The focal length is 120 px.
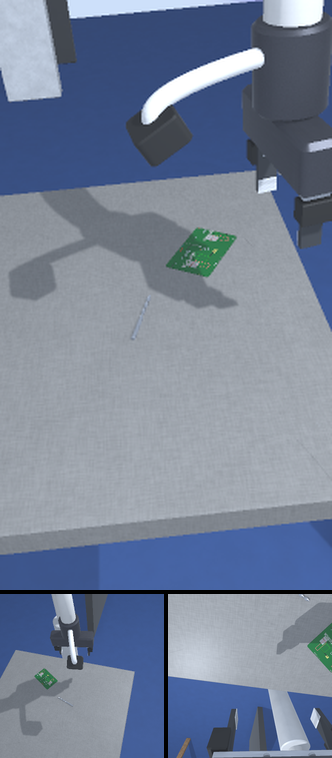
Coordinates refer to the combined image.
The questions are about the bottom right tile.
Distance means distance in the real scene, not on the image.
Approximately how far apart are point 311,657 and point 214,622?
0.614 feet

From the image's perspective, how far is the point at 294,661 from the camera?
22.4cm

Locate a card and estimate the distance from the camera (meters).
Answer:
(331, 648), 0.209 meters

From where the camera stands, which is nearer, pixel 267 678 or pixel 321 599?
pixel 321 599

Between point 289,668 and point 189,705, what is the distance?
4.677ft

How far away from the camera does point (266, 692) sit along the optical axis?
4.124 ft

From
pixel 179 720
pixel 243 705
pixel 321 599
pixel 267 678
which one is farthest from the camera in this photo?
pixel 179 720

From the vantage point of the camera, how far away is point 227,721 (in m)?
1.493

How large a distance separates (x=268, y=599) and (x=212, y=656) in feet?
0.443

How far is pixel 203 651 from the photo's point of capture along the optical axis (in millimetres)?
218

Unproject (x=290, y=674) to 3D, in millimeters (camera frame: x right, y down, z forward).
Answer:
(85, -2, 239)

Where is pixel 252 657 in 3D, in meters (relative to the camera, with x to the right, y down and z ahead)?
(0.005, -0.036, 0.222)

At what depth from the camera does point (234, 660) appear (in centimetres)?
22.5

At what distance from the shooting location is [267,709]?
1381 mm

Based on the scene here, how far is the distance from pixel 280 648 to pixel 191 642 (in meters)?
0.160

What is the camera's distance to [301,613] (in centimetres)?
18.4

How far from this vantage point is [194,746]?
1.764m

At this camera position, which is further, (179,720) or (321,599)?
(179,720)
